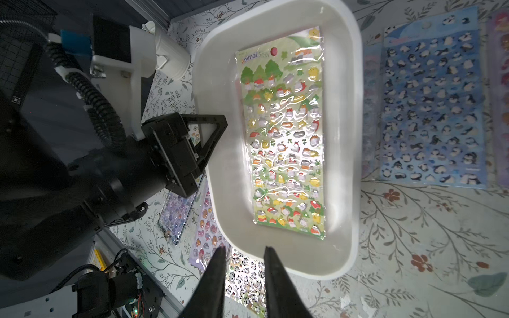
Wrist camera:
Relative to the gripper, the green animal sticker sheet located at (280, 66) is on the right.
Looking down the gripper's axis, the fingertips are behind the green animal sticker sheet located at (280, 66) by 5.9 in.
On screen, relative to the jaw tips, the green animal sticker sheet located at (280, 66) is higher.
